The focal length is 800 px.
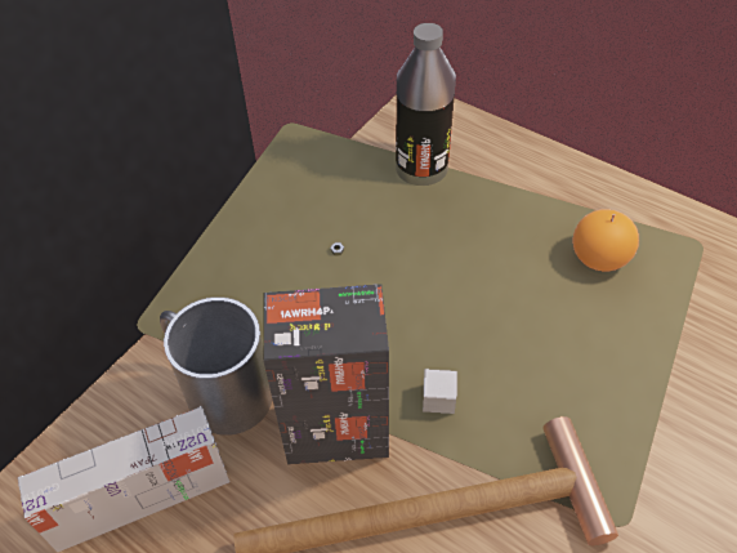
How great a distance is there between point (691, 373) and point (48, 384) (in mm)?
983

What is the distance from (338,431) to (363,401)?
0.182 feet

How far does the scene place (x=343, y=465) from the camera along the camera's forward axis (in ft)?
2.440

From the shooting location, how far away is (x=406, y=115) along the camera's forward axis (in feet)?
2.898

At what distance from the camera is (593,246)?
33.01 inches

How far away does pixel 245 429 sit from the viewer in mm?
764

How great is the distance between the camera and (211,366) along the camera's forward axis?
80.6 centimetres

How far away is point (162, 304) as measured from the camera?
86.0 centimetres

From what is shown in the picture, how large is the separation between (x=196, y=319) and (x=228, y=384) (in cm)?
8.2

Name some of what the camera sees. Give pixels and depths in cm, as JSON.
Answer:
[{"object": "bottle", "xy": [424, 110], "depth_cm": 86.8}, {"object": "mug", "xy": [217, 349], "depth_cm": 79.0}, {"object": "hammer", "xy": [451, 505], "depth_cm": 69.3}, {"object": "box", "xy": [329, 371], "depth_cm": 61.7}]

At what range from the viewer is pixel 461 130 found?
1.019 m

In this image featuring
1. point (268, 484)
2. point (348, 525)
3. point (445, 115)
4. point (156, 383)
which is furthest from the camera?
point (445, 115)

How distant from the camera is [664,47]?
2118mm

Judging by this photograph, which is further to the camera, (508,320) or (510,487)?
(508,320)

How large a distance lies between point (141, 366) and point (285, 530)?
0.245 meters

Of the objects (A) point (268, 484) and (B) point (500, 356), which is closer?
(A) point (268, 484)

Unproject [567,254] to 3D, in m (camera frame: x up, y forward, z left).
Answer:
(0.024, 0.892, -0.219)

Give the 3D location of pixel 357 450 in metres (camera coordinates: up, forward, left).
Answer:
(-0.159, 0.730, 0.010)
